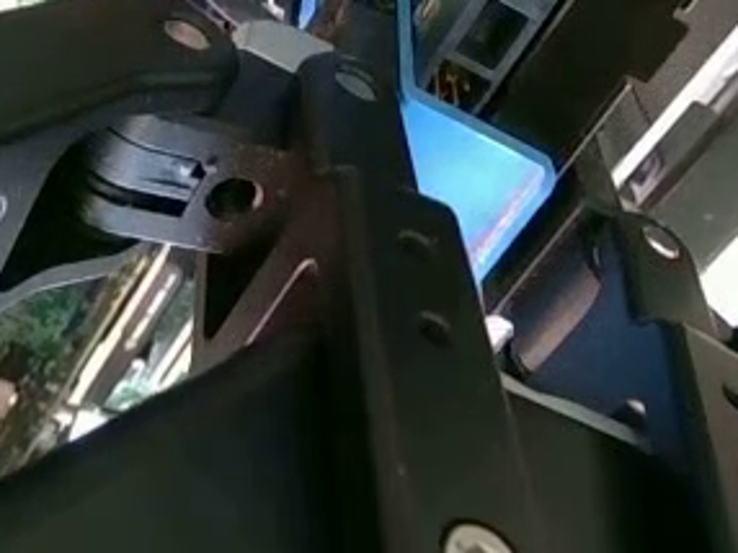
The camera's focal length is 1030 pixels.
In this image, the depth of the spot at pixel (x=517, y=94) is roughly 14.5 centimeters.
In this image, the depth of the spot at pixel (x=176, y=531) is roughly 6.5 centimeters.
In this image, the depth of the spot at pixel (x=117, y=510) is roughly 6.5 centimeters.
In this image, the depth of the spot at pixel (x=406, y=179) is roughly 10.1 centimeters.
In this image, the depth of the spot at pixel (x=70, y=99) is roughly 9.0 centimeters.
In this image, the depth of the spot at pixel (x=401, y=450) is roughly 7.0 centimeters.
